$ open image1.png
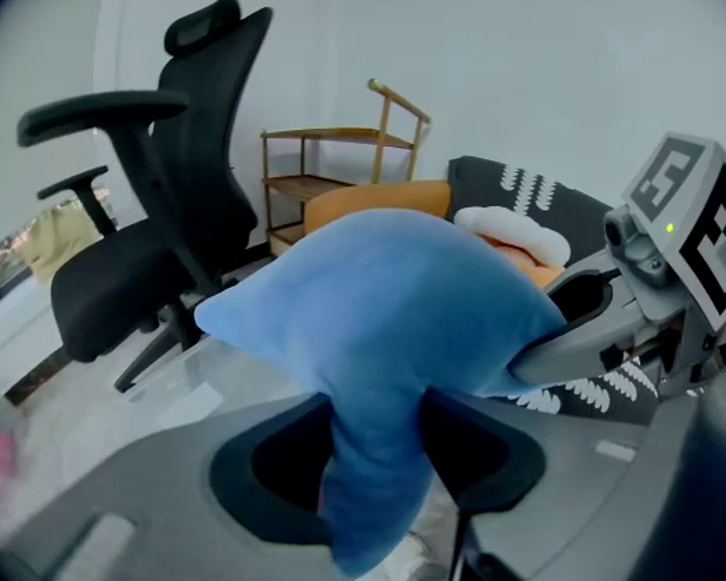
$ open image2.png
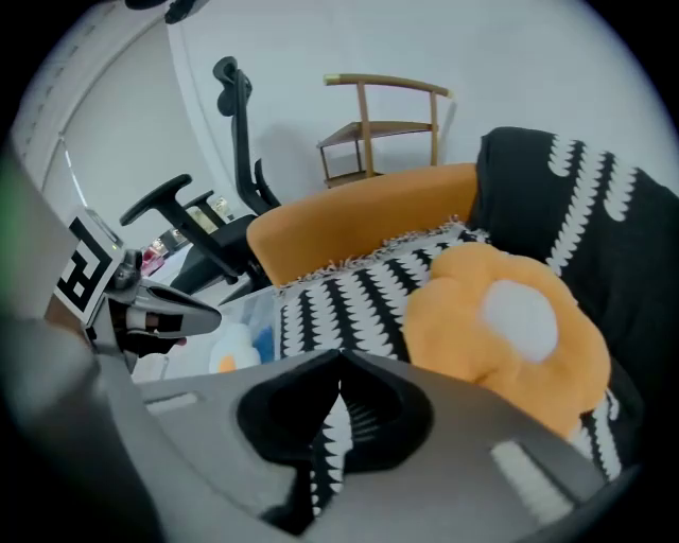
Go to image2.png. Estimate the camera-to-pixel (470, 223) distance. 0.343 meters
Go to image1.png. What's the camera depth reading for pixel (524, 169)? 0.546 meters
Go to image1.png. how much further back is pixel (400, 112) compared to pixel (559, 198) 0.237 meters
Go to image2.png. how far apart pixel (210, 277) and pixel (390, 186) 0.630 meters
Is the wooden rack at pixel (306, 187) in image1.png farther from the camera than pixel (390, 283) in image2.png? yes
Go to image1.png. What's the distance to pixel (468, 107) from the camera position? 0.566 meters
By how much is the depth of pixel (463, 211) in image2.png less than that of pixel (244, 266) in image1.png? 0.782 meters
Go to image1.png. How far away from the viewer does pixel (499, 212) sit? 0.410 meters
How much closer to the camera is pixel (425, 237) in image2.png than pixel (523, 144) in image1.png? 0.175 meters
